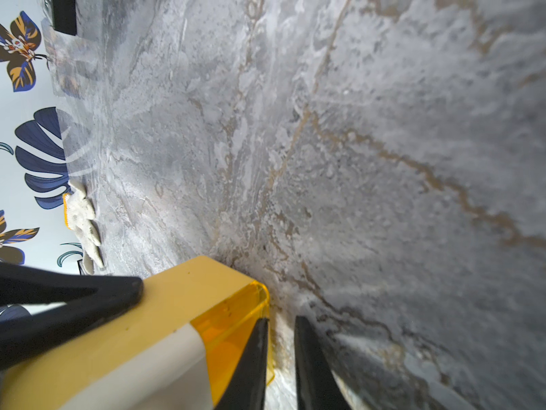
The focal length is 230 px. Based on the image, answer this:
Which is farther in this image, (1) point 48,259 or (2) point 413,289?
(1) point 48,259

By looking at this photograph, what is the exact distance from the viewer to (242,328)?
0.099 meters

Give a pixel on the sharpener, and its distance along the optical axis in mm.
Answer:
(179, 298), 104 mm

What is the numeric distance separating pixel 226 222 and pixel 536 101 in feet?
0.375

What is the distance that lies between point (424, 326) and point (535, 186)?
4.2 cm

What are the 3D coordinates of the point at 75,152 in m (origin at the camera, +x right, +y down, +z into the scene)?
(-0.321, -0.080, 0.390)

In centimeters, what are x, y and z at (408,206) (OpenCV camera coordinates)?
(3.7, 0.0, 6.1)

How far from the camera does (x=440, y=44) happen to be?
0.050 m

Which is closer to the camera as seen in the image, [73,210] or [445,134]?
[445,134]

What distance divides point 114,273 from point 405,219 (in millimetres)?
385

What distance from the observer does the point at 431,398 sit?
65mm

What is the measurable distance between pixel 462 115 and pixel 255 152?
0.232 feet

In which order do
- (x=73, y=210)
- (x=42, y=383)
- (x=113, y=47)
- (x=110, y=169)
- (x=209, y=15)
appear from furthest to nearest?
(x=73, y=210)
(x=110, y=169)
(x=113, y=47)
(x=209, y=15)
(x=42, y=383)

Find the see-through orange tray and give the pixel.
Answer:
(230, 330)

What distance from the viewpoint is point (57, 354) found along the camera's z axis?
0.269 ft

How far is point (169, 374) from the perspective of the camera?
7.4 centimetres

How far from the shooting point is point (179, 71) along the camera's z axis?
130 millimetres

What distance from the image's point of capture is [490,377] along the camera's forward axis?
5.5 centimetres

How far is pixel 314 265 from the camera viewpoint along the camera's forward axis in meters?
0.087
